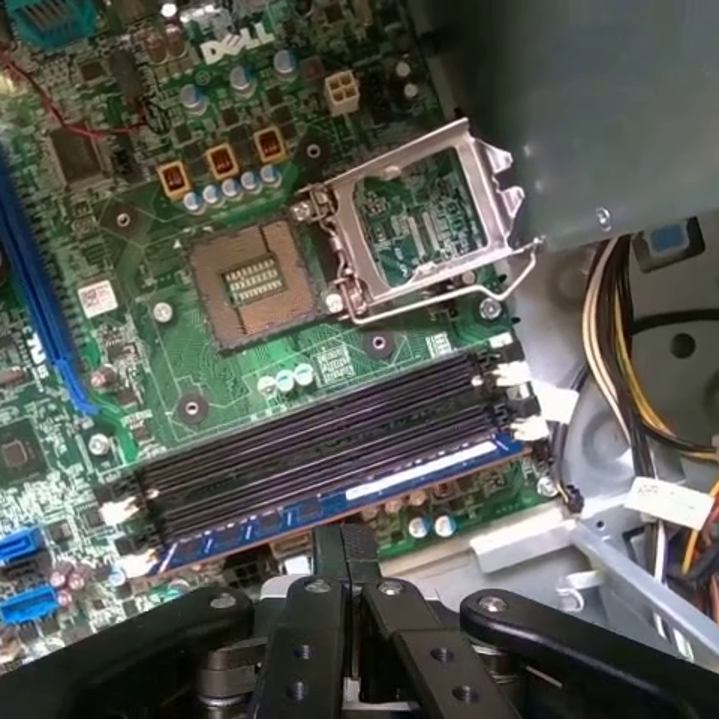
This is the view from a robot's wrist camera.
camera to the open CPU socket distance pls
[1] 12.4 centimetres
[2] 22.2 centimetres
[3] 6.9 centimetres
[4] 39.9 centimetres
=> [2] 22.2 centimetres
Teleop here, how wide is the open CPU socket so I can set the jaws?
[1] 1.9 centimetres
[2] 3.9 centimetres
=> [2] 3.9 centimetres
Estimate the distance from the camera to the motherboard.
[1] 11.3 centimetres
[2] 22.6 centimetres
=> [2] 22.6 centimetres
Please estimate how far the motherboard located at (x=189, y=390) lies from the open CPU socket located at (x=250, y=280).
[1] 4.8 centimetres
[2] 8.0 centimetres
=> [1] 4.8 centimetres
